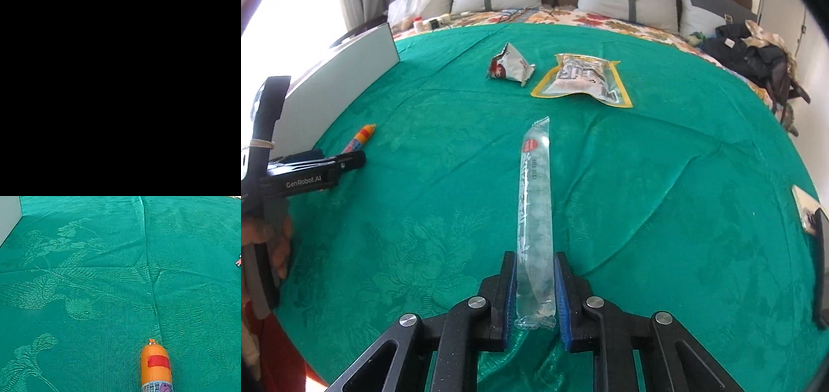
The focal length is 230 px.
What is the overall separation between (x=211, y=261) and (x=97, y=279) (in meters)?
0.122

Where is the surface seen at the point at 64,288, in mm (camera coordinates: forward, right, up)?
(172, -43, 5)

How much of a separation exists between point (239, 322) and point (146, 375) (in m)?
0.098

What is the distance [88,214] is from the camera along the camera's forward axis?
0.290 metres

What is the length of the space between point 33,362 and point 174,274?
0.136 meters

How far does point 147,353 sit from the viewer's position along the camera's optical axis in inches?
4.60

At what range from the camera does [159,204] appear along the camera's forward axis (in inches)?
13.35

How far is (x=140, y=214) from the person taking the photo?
11.76 inches

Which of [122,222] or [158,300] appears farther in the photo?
[122,222]

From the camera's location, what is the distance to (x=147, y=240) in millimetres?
240

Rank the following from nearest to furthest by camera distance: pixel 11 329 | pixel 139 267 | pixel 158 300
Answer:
pixel 11 329
pixel 158 300
pixel 139 267

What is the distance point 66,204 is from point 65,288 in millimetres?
208

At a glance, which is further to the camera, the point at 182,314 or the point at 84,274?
the point at 84,274

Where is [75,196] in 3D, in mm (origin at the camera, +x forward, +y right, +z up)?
(355, -71, 170)

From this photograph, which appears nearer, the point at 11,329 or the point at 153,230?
the point at 11,329

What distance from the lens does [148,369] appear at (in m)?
0.109

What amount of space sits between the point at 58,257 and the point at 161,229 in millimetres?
130

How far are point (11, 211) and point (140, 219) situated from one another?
16.3 centimetres

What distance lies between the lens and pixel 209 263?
0.714 ft

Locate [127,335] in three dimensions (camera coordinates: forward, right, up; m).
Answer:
(0.141, 0.004, -0.026)

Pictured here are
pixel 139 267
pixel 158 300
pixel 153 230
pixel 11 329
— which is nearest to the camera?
pixel 11 329

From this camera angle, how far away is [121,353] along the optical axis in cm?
13.1

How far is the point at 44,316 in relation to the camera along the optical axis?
15.0 centimetres
